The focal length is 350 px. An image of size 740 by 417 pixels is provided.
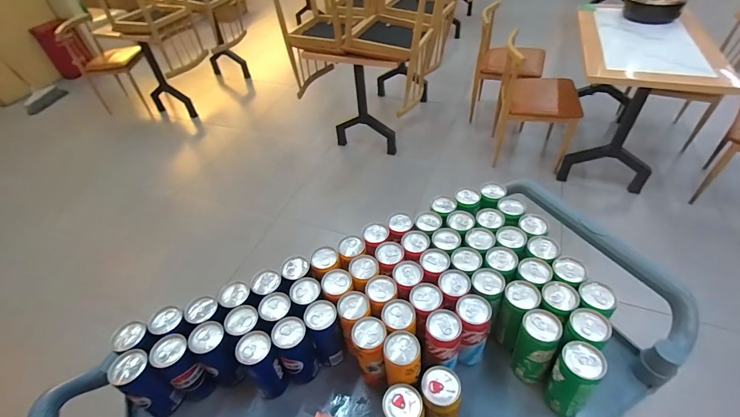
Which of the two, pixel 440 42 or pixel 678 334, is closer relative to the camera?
pixel 678 334

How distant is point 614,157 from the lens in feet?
7.086

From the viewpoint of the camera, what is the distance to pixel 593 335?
524 mm

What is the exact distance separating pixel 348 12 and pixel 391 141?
89.2 centimetres

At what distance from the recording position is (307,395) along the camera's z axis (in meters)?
0.643

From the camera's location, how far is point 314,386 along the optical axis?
64.7cm

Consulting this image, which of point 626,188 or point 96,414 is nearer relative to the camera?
point 96,414

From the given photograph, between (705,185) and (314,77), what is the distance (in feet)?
8.219

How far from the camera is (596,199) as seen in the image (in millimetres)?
2265

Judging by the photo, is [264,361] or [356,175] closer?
[264,361]

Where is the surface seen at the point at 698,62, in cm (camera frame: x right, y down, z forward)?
(169.7, -75.5, 183.0)

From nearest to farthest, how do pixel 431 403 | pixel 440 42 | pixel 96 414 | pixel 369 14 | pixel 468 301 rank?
pixel 431 403, pixel 468 301, pixel 96 414, pixel 369 14, pixel 440 42

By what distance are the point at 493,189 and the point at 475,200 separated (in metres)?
0.048

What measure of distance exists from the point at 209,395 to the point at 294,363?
7.32 inches

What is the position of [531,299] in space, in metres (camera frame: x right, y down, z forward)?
(0.262, 0.147, 0.573)

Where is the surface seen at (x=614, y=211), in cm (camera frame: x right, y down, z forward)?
(154.1, 2.1, 223.1)

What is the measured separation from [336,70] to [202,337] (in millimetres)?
2340

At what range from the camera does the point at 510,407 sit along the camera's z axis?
1.976 feet

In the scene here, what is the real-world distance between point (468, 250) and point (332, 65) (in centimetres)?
222.1

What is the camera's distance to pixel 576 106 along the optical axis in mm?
2038

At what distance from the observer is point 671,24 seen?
207.8cm

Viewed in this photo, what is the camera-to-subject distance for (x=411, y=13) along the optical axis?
7.157 ft

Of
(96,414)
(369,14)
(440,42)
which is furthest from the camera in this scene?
(440,42)
